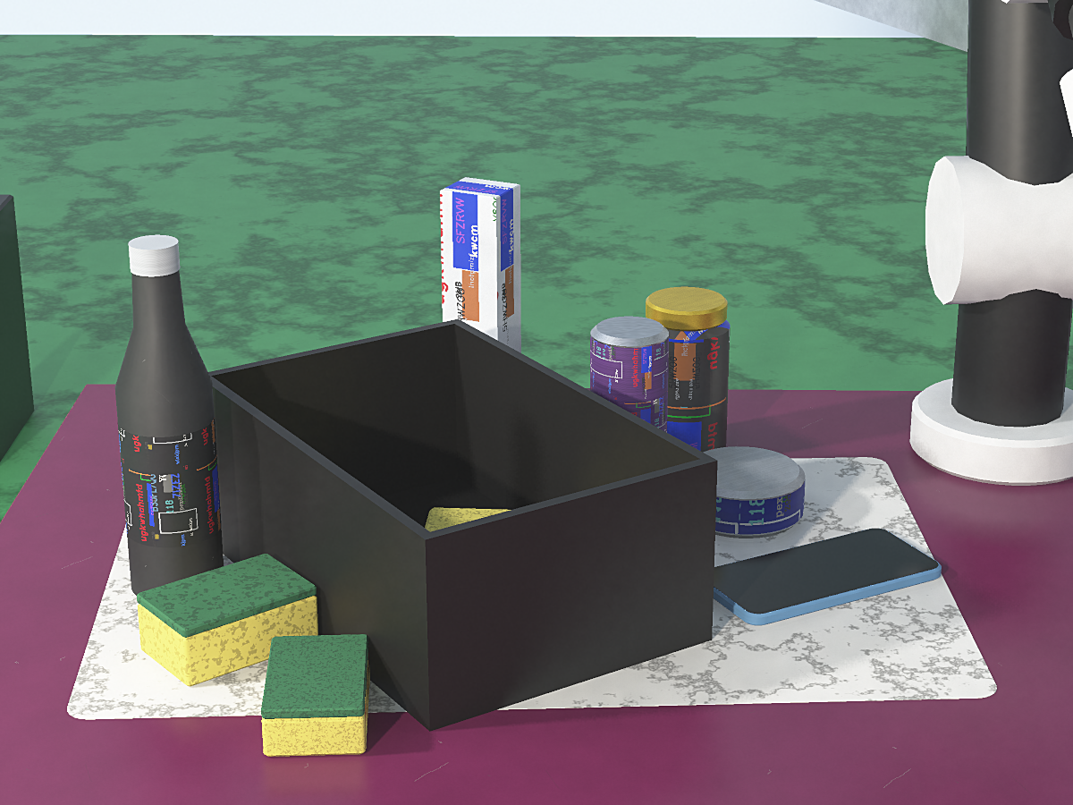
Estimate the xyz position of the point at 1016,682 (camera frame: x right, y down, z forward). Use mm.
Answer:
(283, 165, 1257)

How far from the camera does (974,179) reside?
1475 millimetres

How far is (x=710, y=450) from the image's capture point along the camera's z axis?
149.2 cm

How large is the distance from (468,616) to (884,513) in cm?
39.9

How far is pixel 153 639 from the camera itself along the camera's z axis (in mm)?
1274

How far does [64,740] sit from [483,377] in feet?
1.343

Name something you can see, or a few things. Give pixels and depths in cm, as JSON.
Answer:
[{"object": "sponge", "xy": [224, 617], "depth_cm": 125.2}, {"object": "can", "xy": [756, 492], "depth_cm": 142.7}]

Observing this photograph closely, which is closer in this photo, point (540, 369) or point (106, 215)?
point (540, 369)

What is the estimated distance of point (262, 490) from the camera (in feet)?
4.398

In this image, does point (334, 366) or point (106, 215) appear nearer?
point (334, 366)

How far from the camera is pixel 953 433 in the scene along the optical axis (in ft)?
5.007

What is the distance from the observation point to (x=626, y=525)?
4.062 feet

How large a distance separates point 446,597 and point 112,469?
1.499ft

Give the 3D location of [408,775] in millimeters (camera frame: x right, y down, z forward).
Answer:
(-70, 204, 1162)

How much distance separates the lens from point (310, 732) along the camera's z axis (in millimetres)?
1174

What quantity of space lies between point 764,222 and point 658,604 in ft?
9.813

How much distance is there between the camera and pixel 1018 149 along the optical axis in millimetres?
1470

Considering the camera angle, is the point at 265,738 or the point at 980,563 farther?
the point at 980,563
